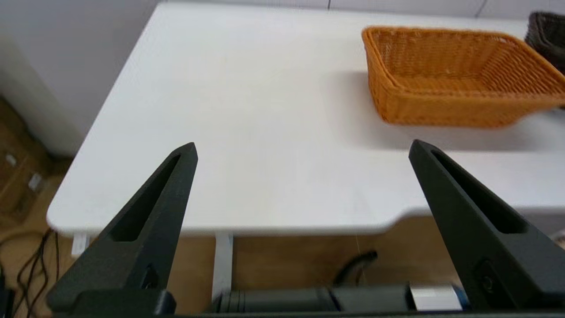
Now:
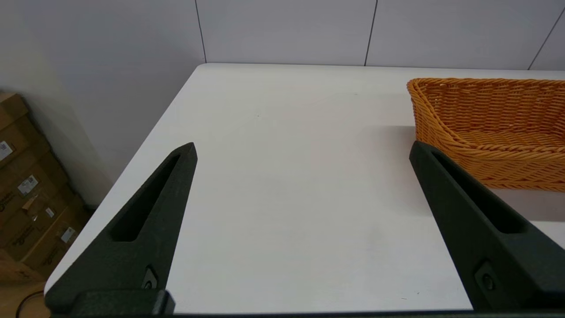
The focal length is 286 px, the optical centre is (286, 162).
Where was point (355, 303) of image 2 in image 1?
[309, 216]
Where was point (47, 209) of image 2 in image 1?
[7, 156]
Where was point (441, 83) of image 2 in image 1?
[392, 32]
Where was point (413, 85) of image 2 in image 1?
[367, 34]
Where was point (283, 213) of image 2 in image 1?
[250, 149]
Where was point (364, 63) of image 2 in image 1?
[328, 5]
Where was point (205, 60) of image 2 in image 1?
out of view
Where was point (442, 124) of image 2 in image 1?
[385, 71]
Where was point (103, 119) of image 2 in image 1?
[56, 61]
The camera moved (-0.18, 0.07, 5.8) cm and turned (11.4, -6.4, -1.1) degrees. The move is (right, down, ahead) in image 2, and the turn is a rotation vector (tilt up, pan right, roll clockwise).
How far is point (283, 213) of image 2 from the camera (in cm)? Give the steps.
Match in image 1: (250, 149)
Lens distortion: small
With the camera's turn undone = (250, 149) rotated by (-11.4, 6.4, 1.1) degrees = (282, 206)
Disparity in y = 206 − 213 = -7 px, too small to triangulate
Depth by eye ≈ 35.6 cm
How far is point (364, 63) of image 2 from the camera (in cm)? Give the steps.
Match in image 1: (328, 5)
Lens distortion: small
With the camera's turn undone = (328, 5) rotated by (-11.4, 6.4, 1.1) degrees = (359, 71)
Disparity in y = 71 − 63 = 8 px, too small to triangulate
Depth by eye ≈ 69.4 cm
